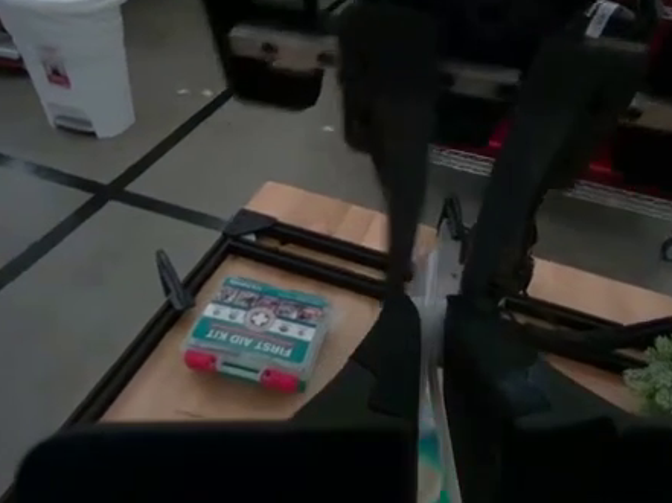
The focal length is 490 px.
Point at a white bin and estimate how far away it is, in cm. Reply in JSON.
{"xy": [60, 6], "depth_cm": 181.4}
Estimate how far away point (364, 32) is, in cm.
14.9
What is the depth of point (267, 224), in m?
0.741
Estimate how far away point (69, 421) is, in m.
0.489
